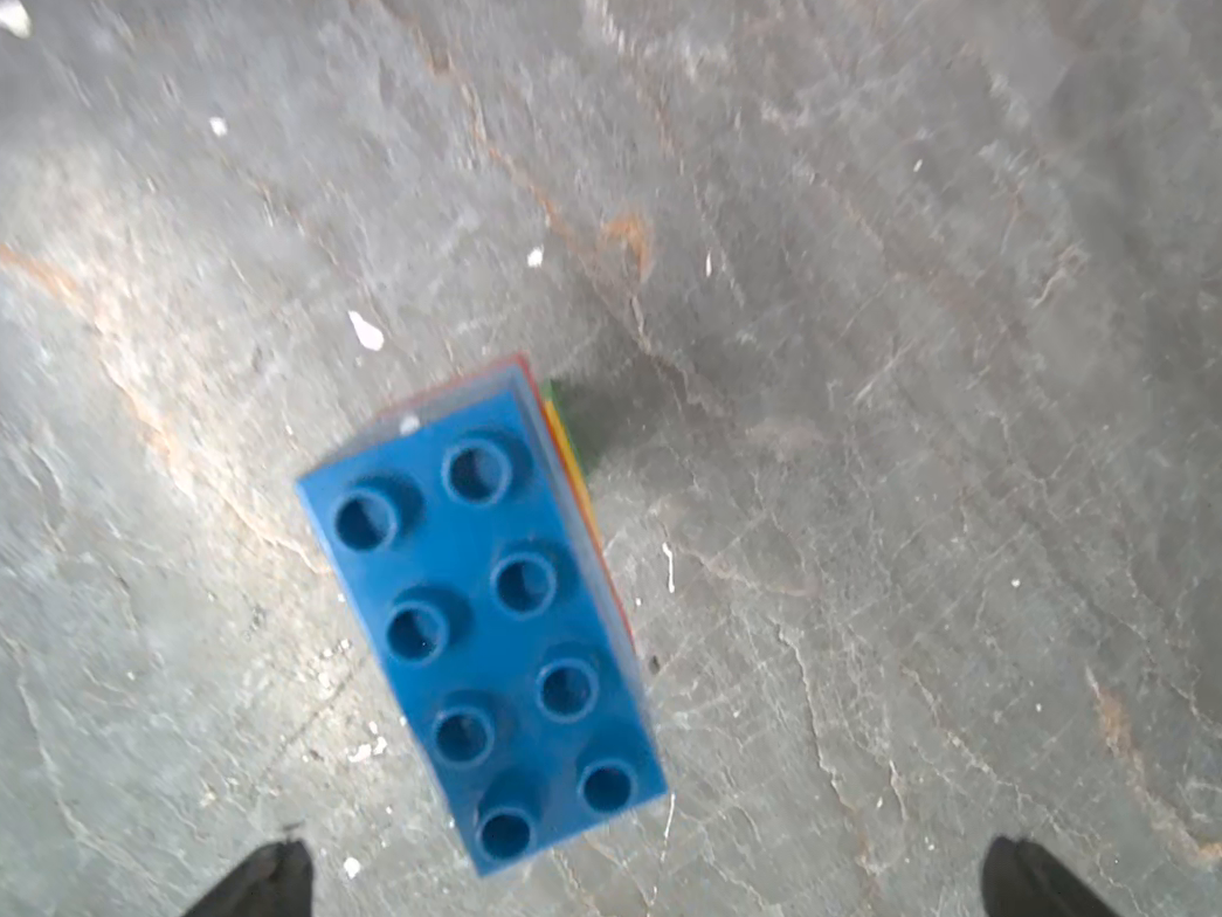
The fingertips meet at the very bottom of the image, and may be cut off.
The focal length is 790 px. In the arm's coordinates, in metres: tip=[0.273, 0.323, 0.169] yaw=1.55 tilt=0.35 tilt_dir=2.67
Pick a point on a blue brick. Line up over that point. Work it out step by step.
Blue brick: at (444, 509)
Where the gripper would land: (633, 777)
Gap right in the picture ≈ -0.026 m
Gap up in the picture ≈ 0.039 m
Picture right, in the arm's axes = (cos(yaw), sin(yaw)) = (cos(1.55), sin(1.55)) = (0.021, 1.000)
Picture up, in the arm's axes = (-sin(yaw), cos(yaw)) = (-1.000, 0.021)
Move = gap right × picture right + gap up × picture up = -0.026 × (0.021, 1.000) + 0.039 × (-1.000, 0.021) = (-0.040, -0.025) m
Goal = tip + move = (0.273, 0.323) + (-0.040, -0.025) = (0.233, 0.298) m
Distance to move = √((-0.040)² + (-0.025)²) = 0.047 m
Lined up already (within 0.02 m)? 0.047 ≥ 0.02, so no
